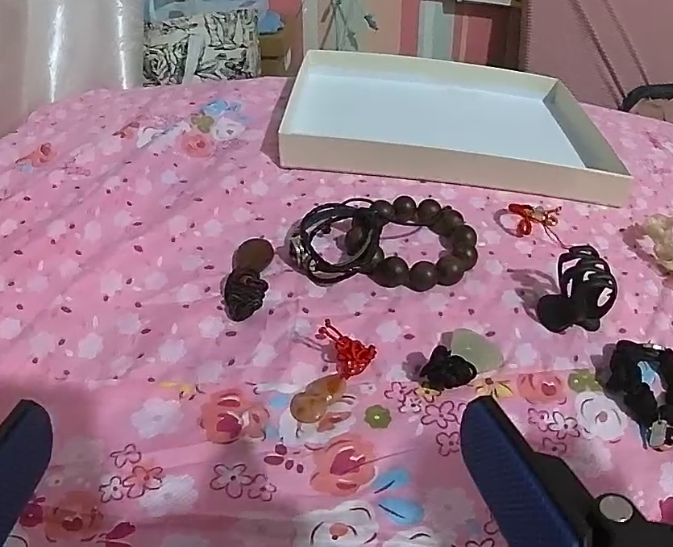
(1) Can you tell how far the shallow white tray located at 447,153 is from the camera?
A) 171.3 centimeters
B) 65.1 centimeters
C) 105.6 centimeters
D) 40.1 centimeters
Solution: D
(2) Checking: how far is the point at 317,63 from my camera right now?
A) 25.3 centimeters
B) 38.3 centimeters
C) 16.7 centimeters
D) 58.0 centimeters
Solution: D
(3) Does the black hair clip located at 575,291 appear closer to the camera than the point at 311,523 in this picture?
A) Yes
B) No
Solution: B
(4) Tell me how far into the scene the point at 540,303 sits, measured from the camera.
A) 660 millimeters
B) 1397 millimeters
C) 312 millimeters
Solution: C
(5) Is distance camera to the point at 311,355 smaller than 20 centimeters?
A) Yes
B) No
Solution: B
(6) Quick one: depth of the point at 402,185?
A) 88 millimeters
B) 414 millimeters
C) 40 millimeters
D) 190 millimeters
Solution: B
